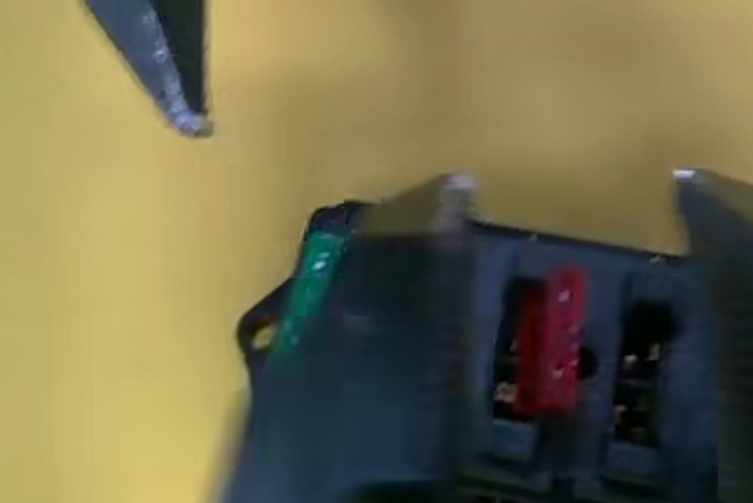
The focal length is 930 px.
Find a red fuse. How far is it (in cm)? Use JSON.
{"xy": [553, 314], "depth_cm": 13.0}
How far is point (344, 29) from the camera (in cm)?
18.4
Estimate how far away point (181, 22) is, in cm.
12.0
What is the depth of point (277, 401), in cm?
6.5
